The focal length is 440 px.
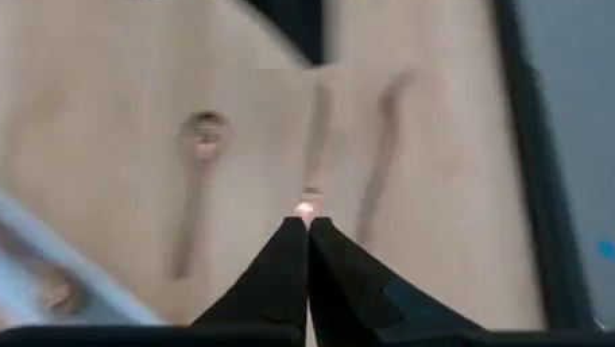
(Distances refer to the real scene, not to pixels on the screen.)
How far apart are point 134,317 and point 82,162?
151 mm

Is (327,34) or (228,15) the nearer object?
(327,34)

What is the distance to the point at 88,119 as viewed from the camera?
15.73 inches

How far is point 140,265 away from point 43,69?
21.9cm

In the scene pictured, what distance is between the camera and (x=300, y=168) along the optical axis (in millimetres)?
422

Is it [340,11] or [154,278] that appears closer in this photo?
[154,278]

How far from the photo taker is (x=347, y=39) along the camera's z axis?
18.18 inches

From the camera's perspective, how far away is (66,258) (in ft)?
1.199

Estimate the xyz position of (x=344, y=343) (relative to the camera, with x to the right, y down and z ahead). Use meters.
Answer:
(0.006, 0.028, 0.073)

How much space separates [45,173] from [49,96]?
7.8 cm

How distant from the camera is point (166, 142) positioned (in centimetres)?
40.7

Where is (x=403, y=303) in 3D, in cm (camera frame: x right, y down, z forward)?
(1.4, 2.0, 6.8)

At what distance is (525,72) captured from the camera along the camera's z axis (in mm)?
467

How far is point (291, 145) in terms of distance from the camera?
425 millimetres

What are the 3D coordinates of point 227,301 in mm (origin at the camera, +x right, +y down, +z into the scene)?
(-12, 19, 65)

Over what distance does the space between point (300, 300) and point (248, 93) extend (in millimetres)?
381

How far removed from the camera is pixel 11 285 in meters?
0.349

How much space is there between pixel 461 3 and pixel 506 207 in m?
0.226

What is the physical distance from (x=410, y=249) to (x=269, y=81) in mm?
212

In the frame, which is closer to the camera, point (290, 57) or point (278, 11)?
point (278, 11)

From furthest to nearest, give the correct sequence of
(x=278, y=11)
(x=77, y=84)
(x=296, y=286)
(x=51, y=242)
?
(x=77, y=84)
(x=51, y=242)
(x=278, y=11)
(x=296, y=286)

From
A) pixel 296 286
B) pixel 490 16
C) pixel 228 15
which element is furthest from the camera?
pixel 490 16

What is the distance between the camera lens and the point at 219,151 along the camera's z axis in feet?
1.354
